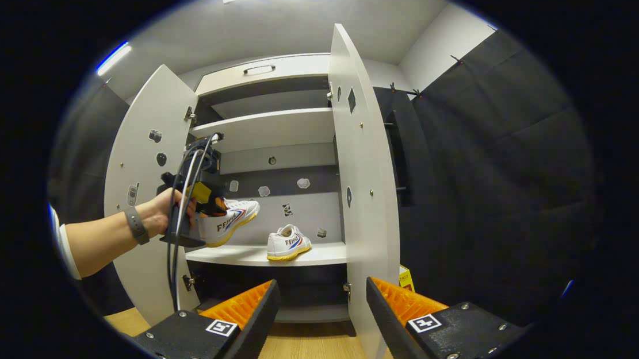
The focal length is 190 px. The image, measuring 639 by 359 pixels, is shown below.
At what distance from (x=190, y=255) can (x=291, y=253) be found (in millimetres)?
312

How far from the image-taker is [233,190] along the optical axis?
28.25 inches

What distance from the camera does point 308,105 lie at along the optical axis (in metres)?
0.723

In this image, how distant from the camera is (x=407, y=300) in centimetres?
8.4

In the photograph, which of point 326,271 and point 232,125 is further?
point 326,271

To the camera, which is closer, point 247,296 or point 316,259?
point 247,296

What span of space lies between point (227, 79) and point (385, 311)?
0.775 metres

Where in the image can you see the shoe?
(232, 220)

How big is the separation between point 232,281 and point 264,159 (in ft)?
1.993

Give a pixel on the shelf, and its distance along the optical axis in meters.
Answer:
(318,253), 0.492 meters

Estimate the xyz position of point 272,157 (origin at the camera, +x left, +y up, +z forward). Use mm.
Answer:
(199, 110, 756)

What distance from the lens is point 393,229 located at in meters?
0.167

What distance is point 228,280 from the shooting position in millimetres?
591

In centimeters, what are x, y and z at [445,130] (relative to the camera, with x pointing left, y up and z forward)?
(-69.7, 32.7, 81.8)

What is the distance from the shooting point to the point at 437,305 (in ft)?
0.220

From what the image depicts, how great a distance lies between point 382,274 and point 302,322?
384 millimetres

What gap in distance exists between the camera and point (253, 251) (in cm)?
51.3

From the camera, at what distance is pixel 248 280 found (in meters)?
0.609

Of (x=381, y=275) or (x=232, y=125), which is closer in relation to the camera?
(x=381, y=275)
